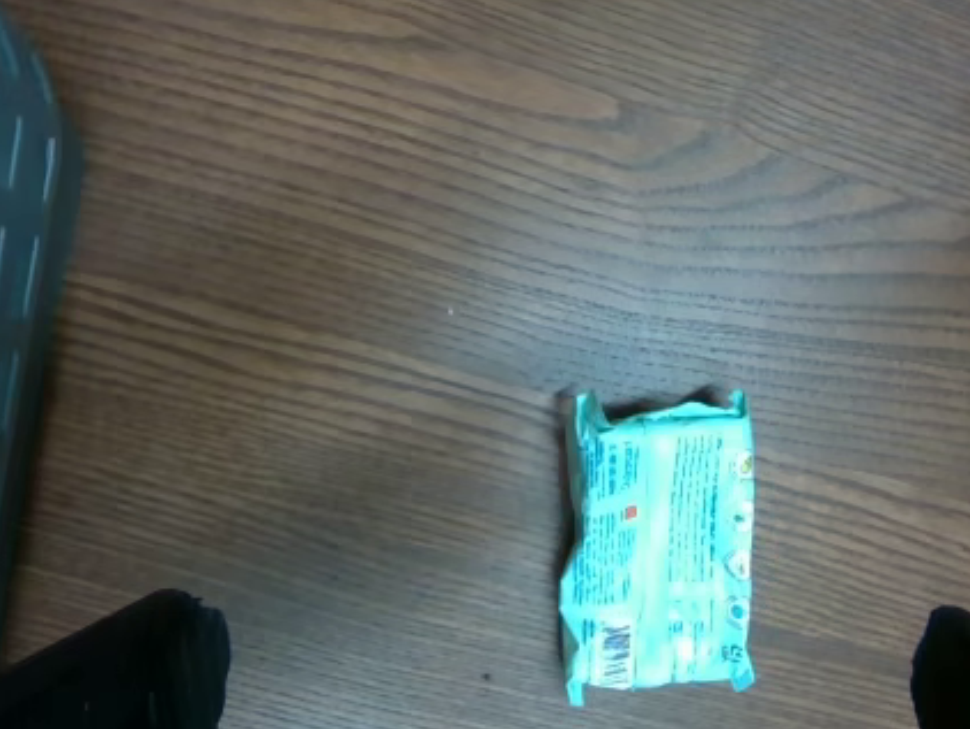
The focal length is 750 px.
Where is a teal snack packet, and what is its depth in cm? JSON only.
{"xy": [658, 573], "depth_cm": 28.7}
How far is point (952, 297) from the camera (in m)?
0.324
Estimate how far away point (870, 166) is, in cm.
31.8
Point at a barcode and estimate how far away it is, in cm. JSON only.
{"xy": [617, 668], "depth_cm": 29.2}
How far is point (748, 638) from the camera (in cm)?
31.6
